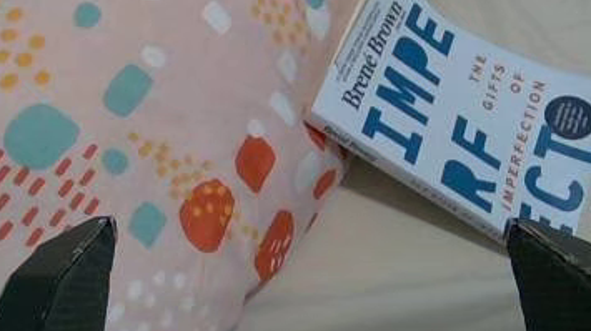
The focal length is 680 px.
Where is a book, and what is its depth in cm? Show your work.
Pixel: (465, 115)
Endpoints: (337, 52), (590, 181)
Size in pixels = √((590 − 337)² + (181 − 52)²) = 284 px
True size ≈ 19.8 cm
Depth = focal length × true size ÷ size in pixels = 680 × 19.8 ÷ 284 = 47.4 cm
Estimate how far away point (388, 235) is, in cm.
44.8
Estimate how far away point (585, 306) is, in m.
0.087
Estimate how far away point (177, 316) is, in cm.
31.8
